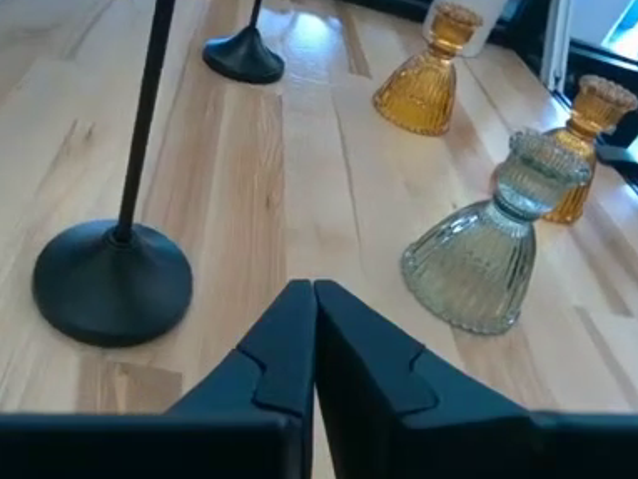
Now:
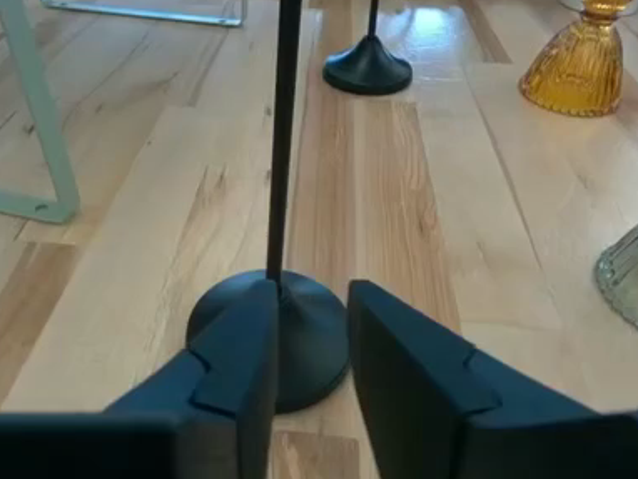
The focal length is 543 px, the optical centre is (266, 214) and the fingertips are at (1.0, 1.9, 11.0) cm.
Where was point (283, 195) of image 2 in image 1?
[142, 152]
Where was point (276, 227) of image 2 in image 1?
[134, 176]
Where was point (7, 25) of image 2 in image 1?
out of view
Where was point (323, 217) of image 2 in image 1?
[181, 183]
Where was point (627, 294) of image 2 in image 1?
[420, 278]
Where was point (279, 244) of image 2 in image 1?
[133, 196]
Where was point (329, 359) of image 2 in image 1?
[169, 303]
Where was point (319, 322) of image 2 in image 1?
[164, 270]
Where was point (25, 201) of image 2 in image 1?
out of view
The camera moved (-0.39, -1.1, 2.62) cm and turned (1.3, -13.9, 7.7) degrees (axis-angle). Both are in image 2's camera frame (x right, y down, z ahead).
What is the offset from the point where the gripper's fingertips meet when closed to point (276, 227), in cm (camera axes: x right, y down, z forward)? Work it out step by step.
In image 1: (134, 176)
Lens distortion: small
Corrected for the turn = (134, 176) rotated by (-1.3, 13.9, -7.7) degrees = (265, 198)
Disparity in y = 198 − 227 = -29 px
Pixels from centre = 198 − 214 = -16 px
Depth = (focal length × move down − pixels from centre × move ahead) / disparity = (543 × (-1.1) − (-16) × 2.62) / (-29) = (-597.3 − (-41.92)) / (-29) = -555.38 / (-29) = 19.2 cm
Right of the camera = (x − centre x) × depth / focal length = (276 − 266) × 19.2 / 543 = 0.4 cm
Down from the camera = (y − centre y) × depth / focal length = (227 − 214) × 19.2 / 543 = 0.5 cm
Offset = (right, down, depth) − fingertips = (0.4, 0.5, 19.2) − (1.0, 1.9, 11.0) = (-0.6, -1.4, 8.2) cm
Between the fingers? no
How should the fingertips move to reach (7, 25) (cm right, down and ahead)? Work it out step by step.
In image 1: out of view, so can't triangulate
Depth by eye ≈ 22.2 cm
Right of the camera = (x − centre x) × depth / focal length = (7 − 266) × 22.2 / 543 = -10.6 cm
Down from the camera = (y − centre y) × depth / focal length = (25 − 214) × 22.2 / 543 = -7.7 cm
Offset = (right, down, depth) − fingertips = (-10.6, -7.7, 22.2) − (1.0, 1.9, 11.0) = (-11.6, -9.6, 11.2) cm
Between the fingers? no
